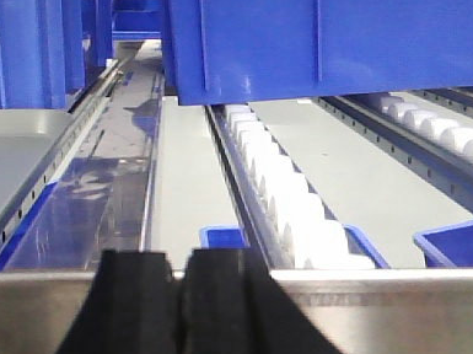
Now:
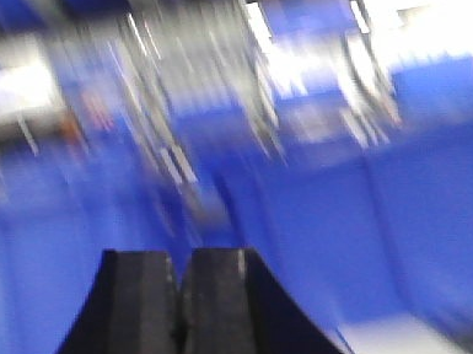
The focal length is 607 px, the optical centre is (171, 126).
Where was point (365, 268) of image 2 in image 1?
[286, 41]
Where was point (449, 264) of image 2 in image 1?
[367, 47]
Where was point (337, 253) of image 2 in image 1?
[262, 22]
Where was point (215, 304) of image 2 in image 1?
on the gripper
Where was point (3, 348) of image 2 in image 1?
out of view
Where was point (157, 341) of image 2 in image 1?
on the gripper
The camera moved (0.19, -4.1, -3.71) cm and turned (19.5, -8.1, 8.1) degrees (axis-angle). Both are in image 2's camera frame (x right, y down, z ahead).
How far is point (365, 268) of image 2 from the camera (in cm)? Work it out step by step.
In image 1: (286, 41)
Lens distortion: small
Corrected for the turn = (286, 41) rotated by (-19.5, 8.1, -8.1) degrees = (381, 228)
Disparity in y = 228 − 268 = -40 px
Pixels from centre = 228 − 126 = 102 px
Depth = (focal length × move down − pixels from centre × move ahead) ÷ disparity = (607 × (-4.1) − 102 × (-3.71)) ÷ (-40) = (-2488.7 − (-378.42)) ÷ (-40) = -2110.28 ÷ (-40) = 52.8 cm
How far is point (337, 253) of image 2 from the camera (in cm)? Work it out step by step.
In image 1: (262, 22)
Lens distortion: small
Corrected for the turn = (262, 22) rotated by (-19.5, 8.1, -8.1) degrees = (351, 212)
Disparity in y = 212 − 253 = -41 px
Pixels from centre = 212 − 126 = 86 px
Depth = (focal length × move down − pixels from centre × move ahead) ÷ disparity = (607 × (-4.1) − 86 × (-3.71)) ÷ (-41) = (-2488.7 − (-319.06)) ÷ (-41) = -2169.64 ÷ (-41) = 52.9 cm
